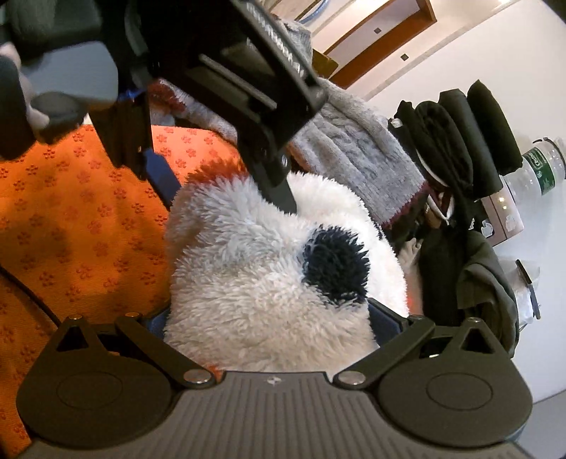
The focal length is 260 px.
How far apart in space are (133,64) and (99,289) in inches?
5.64

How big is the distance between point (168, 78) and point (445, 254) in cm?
41.2

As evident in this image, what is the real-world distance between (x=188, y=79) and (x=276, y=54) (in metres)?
0.038

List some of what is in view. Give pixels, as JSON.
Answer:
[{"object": "fluffy white garment", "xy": [269, 282]}, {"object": "plastic bottle", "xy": [541, 166]}]

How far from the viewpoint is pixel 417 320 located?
81 mm

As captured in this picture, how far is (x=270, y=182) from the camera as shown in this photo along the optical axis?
0.123m

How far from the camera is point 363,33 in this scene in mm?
2442

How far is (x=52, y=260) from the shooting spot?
5.25 inches

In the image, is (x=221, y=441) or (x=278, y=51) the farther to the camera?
(x=278, y=51)

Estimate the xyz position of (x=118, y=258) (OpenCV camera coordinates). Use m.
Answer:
(-0.114, 0.016, 0.169)

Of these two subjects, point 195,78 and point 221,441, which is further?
point 195,78

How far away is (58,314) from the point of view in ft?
0.405

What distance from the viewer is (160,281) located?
0.606 ft

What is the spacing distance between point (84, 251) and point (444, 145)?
0.550 meters

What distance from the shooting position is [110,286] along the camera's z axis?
0.515ft

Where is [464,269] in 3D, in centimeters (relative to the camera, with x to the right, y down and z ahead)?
(27.5, 4.7, 30.8)

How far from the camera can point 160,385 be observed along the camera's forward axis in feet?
0.162

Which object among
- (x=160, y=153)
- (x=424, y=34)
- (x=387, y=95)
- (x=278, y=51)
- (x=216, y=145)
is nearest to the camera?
(x=278, y=51)
